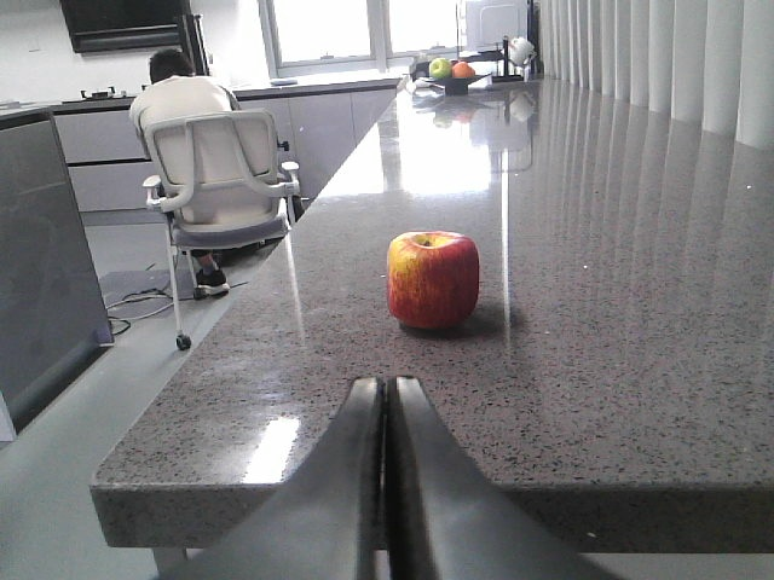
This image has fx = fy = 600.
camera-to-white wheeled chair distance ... 2.1 metres.
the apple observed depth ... 0.4 metres.
